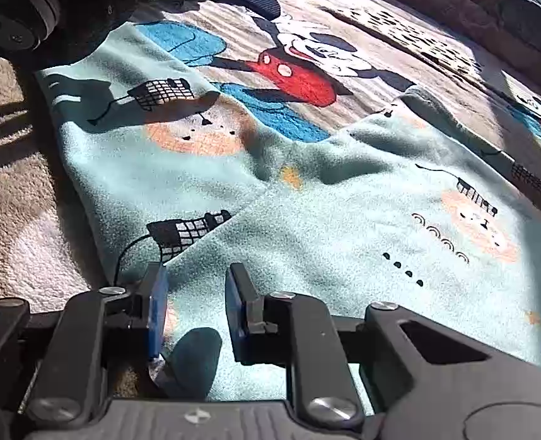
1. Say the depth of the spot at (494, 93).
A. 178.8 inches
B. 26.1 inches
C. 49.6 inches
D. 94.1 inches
B
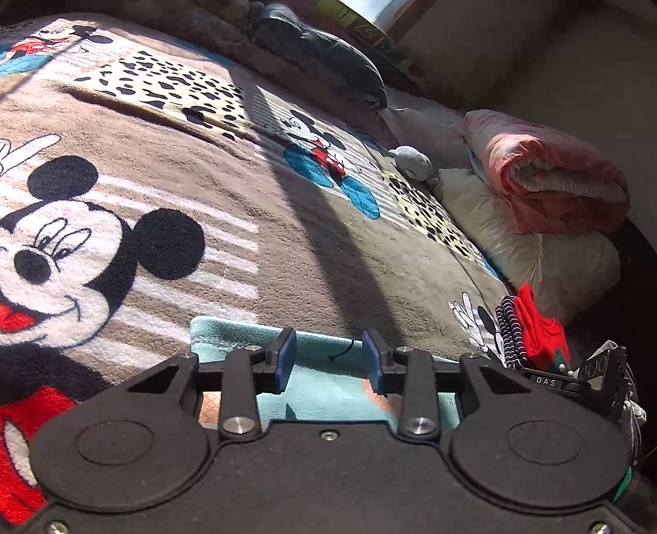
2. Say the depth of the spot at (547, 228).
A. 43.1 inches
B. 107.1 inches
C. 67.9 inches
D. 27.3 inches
D
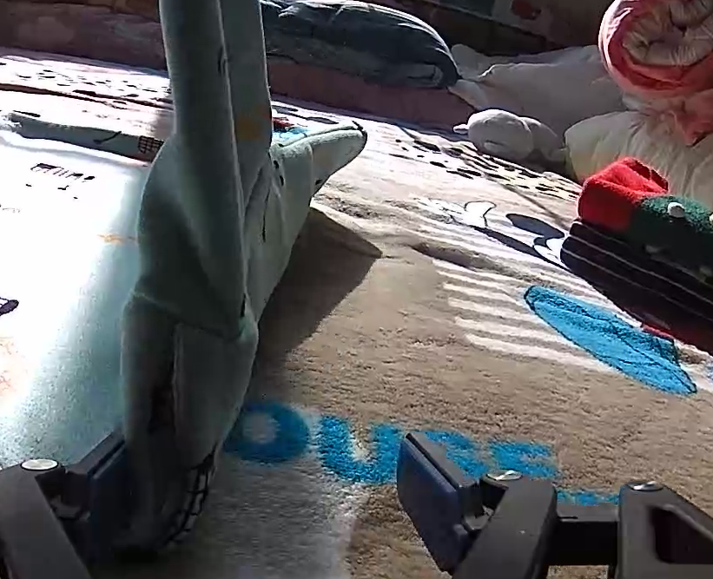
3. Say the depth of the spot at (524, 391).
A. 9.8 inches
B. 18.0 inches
A
